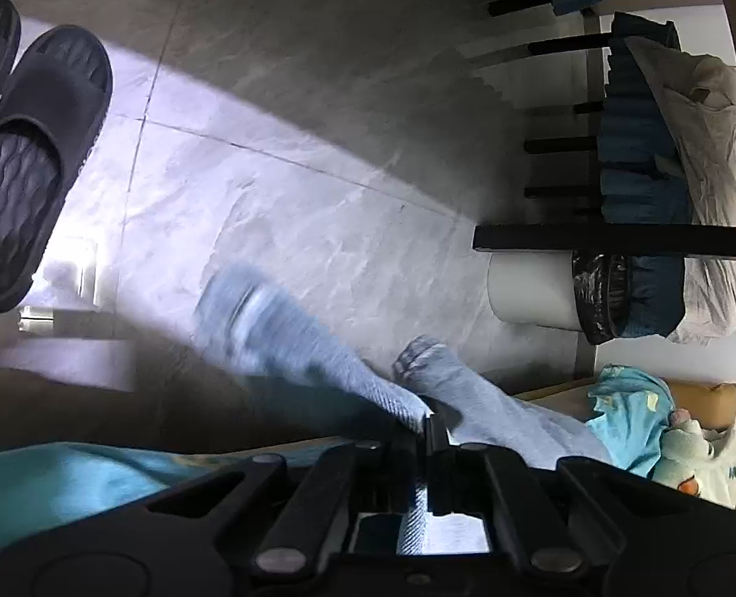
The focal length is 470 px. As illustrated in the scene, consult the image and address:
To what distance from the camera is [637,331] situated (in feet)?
3.014

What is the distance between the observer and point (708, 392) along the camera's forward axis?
1.024m

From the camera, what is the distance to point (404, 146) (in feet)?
2.475

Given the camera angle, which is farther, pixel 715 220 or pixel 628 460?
pixel 715 220

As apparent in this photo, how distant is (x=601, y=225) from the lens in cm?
74.6

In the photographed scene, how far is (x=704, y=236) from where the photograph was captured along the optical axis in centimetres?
60.6

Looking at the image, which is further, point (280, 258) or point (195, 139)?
point (280, 258)

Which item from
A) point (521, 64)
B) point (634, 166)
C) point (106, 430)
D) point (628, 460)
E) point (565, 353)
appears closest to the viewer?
point (106, 430)

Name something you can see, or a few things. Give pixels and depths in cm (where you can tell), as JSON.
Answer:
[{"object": "black bag", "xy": [600, 295], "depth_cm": 80.2}, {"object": "grey tiled floor", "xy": [284, 136], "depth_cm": 58.5}, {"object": "pants", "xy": [309, 348]}]

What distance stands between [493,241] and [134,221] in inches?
26.37

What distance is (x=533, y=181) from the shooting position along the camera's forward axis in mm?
1098

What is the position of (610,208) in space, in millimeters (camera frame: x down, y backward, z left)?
(-208, -930, -537)

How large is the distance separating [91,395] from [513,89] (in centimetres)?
105.7

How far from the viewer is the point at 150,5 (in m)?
0.420

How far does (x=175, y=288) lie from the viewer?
1.638 feet

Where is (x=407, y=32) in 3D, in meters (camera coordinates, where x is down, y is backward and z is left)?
(-0.475, -0.733, -0.058)

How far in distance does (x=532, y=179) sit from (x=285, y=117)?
0.729 metres

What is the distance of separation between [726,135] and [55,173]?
107.7cm
